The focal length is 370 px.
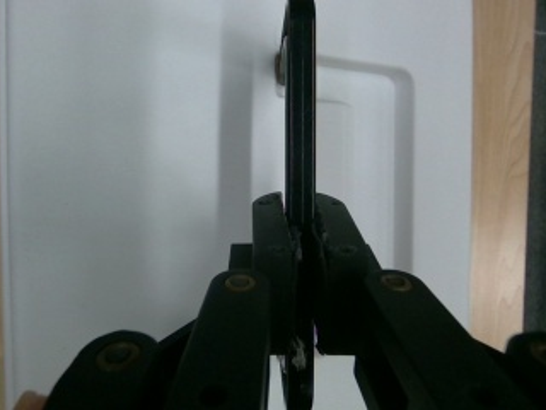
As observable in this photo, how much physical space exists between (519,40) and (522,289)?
9.33 inches

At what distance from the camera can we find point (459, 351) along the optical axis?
0.056 metres

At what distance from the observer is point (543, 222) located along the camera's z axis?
46.00 inches

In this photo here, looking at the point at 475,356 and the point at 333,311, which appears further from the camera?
the point at 333,311

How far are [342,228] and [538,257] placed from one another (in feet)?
4.467

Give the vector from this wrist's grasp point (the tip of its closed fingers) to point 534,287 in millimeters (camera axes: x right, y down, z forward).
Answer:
(816, 254, 1060)

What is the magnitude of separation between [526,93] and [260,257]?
1.267 ft

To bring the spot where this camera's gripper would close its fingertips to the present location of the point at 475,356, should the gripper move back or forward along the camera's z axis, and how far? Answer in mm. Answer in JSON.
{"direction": "back", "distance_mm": 58}

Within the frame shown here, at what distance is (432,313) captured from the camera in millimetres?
64

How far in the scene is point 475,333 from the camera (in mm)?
349

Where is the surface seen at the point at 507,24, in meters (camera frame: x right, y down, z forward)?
(0.218, -0.167, 0.346)

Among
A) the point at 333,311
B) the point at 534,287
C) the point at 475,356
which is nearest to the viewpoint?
the point at 475,356

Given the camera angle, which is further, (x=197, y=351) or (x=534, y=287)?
(x=534, y=287)

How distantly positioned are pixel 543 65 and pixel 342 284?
55.30 inches

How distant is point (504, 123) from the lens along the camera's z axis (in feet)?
1.145

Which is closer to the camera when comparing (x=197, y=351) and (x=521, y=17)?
(x=197, y=351)

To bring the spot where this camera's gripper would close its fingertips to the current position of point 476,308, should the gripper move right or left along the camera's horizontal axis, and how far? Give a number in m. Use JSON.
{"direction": "right", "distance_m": 0.184}

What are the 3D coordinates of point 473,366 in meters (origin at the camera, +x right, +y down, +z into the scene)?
(0.028, 0.023, 0.053)

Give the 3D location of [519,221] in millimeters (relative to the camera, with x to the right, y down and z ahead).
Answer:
(236, 16, 358)

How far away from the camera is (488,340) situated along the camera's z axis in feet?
1.160

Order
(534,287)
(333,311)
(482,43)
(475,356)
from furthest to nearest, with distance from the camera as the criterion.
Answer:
(534,287)
(482,43)
(333,311)
(475,356)

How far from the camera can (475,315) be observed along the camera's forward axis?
0.348 metres

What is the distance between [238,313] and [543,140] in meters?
1.391

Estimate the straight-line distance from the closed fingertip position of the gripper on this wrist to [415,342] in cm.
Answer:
5.9

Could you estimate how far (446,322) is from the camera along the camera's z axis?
62mm

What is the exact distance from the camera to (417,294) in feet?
0.227
